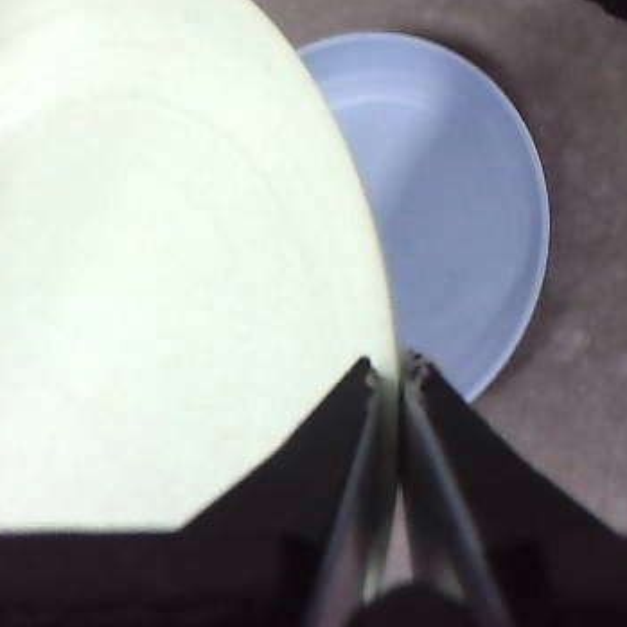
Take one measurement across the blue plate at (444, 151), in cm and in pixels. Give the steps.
Actual size ≈ 16.3 cm
Edges: (394, 35), (508, 357)
Apparent size = sqrt((508 - 394)^2 + (357 - 35)^2) = 342 px
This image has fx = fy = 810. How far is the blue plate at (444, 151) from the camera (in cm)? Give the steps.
Distance = focal length * actual size / apparent size = 810 * 16.3 / 342 = 38.6 cm
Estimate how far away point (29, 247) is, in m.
0.19
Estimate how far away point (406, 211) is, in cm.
39.9
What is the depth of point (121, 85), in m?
0.18
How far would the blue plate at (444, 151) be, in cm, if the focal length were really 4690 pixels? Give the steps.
Distance = focal length * actual size / apparent size = 4690 * 16.3 / 342 = 223.5 cm
